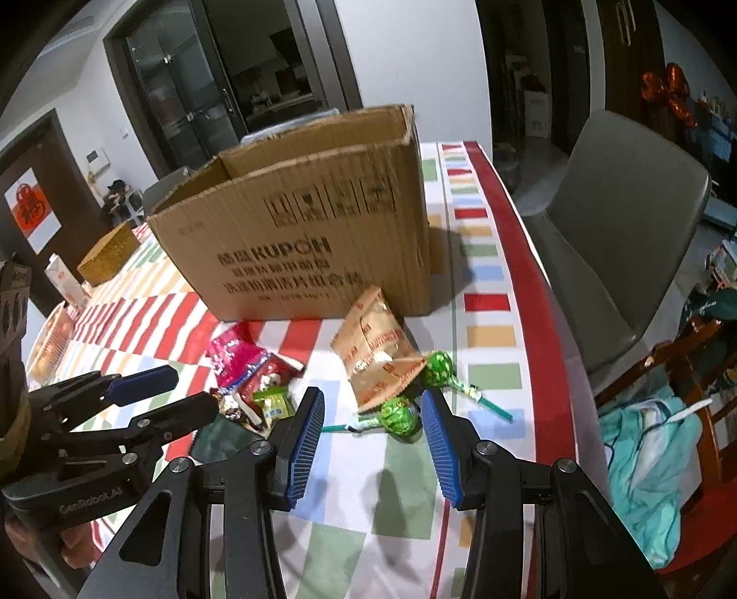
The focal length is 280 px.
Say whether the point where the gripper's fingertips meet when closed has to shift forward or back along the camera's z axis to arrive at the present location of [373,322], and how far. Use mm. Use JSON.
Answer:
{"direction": "forward", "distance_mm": 68}

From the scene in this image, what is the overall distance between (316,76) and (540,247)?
1477mm

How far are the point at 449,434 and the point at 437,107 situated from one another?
1.397 metres

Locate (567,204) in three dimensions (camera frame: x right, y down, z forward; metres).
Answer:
(0.492, -0.285, 0.554)

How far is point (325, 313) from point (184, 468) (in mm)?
199

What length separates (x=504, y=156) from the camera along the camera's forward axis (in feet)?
5.050

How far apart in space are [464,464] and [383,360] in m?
0.109

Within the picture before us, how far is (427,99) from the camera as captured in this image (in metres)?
0.996

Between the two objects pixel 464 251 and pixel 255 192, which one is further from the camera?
pixel 464 251

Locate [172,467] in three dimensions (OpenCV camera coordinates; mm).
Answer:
(-60, 45, 60)

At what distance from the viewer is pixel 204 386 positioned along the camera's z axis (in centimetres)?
24.4

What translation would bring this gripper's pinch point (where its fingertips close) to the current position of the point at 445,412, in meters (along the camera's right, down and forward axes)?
(0.026, -0.001, -0.031)

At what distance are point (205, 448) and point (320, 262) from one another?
0.607ft

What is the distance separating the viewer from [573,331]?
0.465 metres

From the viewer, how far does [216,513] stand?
161 mm

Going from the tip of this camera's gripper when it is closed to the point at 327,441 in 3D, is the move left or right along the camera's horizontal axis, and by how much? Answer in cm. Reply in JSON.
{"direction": "left", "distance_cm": 3.4}

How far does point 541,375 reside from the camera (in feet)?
0.604

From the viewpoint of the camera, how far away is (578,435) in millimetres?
147

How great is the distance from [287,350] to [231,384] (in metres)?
0.062

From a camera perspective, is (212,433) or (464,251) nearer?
(212,433)

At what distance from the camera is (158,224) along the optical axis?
182mm

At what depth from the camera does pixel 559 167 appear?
6.125 ft

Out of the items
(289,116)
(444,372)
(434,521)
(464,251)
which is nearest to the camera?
(434,521)

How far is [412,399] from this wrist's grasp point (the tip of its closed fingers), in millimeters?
75

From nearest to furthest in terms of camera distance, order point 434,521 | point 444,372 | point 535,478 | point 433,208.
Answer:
point 535,478, point 434,521, point 444,372, point 433,208

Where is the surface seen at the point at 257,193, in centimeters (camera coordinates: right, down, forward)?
(-7.3, -7.9, 15.8)
